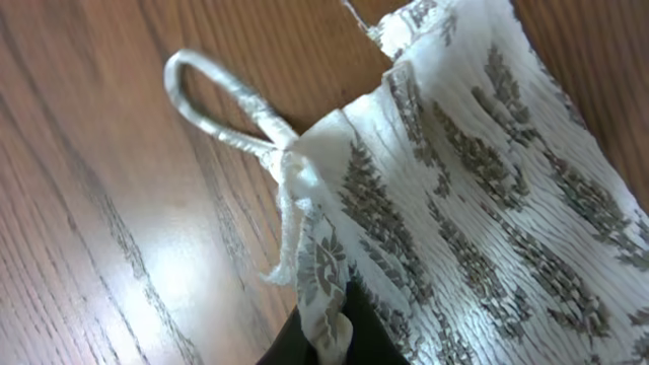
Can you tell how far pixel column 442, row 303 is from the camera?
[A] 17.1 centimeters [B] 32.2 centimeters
A
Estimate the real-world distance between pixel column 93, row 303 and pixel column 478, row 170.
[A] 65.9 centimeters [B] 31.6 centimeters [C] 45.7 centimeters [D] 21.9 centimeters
D
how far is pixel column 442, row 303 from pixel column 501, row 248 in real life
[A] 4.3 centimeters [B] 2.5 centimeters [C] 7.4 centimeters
A
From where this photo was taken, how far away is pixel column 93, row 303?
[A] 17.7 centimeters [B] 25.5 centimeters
A
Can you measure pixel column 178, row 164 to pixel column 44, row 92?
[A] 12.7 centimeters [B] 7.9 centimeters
B
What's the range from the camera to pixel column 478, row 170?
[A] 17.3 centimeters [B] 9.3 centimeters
A
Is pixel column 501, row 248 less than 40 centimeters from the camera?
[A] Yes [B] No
A
